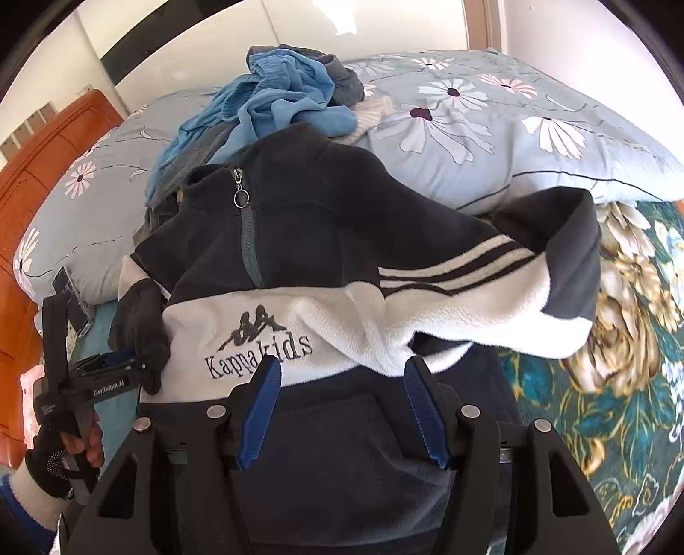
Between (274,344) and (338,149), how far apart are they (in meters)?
0.180

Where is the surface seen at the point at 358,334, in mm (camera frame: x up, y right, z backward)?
(-31, 13, -197)

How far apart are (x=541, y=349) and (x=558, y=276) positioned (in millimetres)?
51

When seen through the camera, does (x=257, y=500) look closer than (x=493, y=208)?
Yes

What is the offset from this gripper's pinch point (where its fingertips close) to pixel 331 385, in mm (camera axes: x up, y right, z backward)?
(-37, -9, -73)

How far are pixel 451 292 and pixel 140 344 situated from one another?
12.78 inches

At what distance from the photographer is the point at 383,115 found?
308 mm

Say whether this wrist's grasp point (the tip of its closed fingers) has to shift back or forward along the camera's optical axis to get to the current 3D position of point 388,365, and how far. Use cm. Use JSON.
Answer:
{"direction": "forward", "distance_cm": 2.7}

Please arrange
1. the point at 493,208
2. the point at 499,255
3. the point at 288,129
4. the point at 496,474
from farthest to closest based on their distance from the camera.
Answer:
the point at 493,208
the point at 288,129
the point at 499,255
the point at 496,474

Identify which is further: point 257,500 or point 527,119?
point 527,119

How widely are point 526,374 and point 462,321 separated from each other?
0.370ft

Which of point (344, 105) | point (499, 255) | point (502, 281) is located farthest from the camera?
point (344, 105)

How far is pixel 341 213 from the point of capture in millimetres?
222

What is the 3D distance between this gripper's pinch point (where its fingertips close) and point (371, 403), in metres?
0.077

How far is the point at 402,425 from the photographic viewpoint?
0.572ft

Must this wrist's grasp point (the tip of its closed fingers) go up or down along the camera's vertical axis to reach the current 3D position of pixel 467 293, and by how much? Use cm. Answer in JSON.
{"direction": "up", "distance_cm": 3.7}

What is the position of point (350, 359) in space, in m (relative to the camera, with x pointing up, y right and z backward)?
(-0.050, 0.007, -0.199)

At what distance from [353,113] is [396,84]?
0.314m

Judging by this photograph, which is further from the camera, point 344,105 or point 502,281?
point 344,105

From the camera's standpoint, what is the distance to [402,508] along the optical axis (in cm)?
13.4

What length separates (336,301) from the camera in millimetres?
212

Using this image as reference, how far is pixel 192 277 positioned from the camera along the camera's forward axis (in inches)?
10.69

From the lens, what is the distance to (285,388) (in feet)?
0.691

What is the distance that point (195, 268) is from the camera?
274 mm

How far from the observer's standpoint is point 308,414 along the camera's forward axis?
0.632ft

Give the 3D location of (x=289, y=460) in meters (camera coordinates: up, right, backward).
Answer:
(-0.131, -0.041, -0.175)

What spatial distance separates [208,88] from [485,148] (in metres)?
1.315
